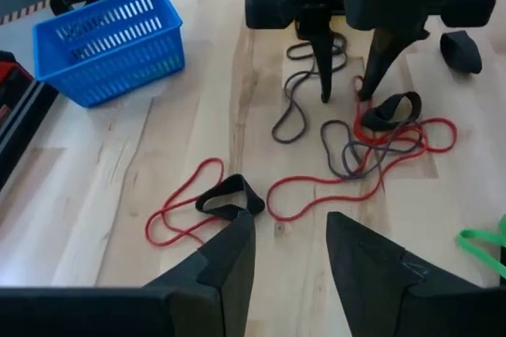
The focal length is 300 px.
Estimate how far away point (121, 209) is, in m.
0.266
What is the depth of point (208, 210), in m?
0.242
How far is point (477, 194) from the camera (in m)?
0.231
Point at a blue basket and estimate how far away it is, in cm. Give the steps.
Pixel: (116, 62)
Opposite edges: (35, 76), (180, 20)
Span in the image = sqrt((180 - 35)^2 + (76 - 20)^2) = 155 px
Actual span ≈ 15.0 cm
Depth = focal length * actual span / span in the image = 300 * 15.0 / 155 = 29.0 cm
